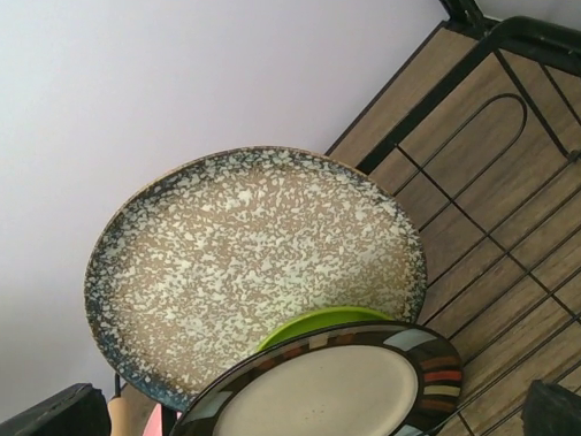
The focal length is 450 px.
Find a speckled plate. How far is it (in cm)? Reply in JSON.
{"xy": [252, 238], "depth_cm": 34.7}
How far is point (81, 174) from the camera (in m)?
0.602
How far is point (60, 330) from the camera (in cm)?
73.0
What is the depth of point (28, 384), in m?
0.770
